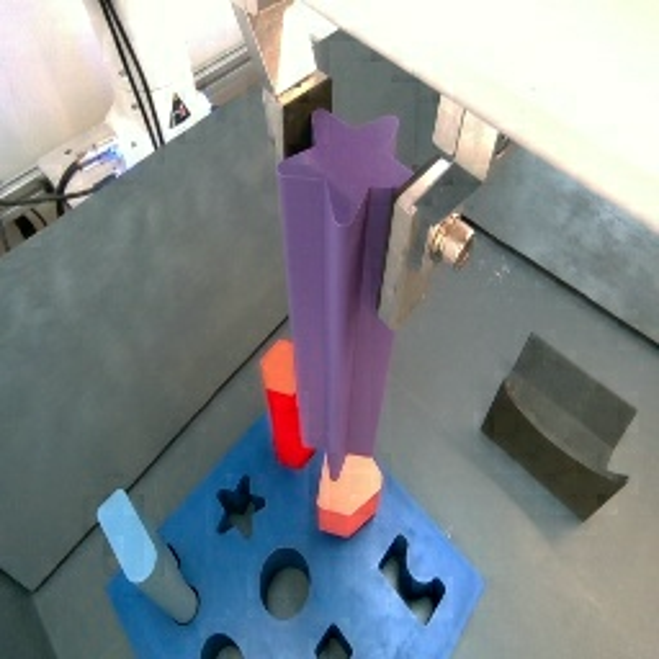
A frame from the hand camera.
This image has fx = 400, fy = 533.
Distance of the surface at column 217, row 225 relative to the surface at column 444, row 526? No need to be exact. That's roughly 35 cm.
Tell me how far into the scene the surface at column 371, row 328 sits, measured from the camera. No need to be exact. The surface at column 371, row 328 sits about 16 cm away.
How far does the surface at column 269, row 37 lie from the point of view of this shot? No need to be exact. Depth: 12 cm.
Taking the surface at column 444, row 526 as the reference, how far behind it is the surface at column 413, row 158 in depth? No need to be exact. It's 25 cm farther away.
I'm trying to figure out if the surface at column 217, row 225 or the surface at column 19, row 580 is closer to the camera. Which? The nearer one is the surface at column 19, row 580.
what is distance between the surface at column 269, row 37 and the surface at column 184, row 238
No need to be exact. Looks like 36 cm.
